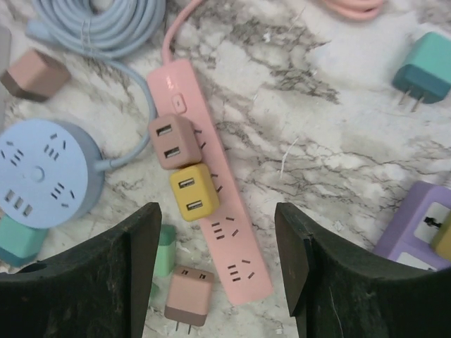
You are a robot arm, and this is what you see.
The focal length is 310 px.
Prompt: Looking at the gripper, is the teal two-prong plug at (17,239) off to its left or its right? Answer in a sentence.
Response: In the photo, the teal two-prong plug at (17,239) is found to the left of the gripper.

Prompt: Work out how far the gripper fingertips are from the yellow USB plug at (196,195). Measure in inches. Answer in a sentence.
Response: Right now, the yellow USB plug at (196,195) is 3.4 inches from the gripper tips.

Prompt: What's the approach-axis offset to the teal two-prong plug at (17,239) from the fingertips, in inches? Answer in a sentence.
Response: The gripper's remaining advance to be level with the teal two-prong plug at (17,239) is 2.5 inches.

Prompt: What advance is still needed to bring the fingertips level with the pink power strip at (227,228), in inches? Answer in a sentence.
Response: For the fingertips to be even with the pink power strip at (227,228), the arm must advance 2.2 inches.

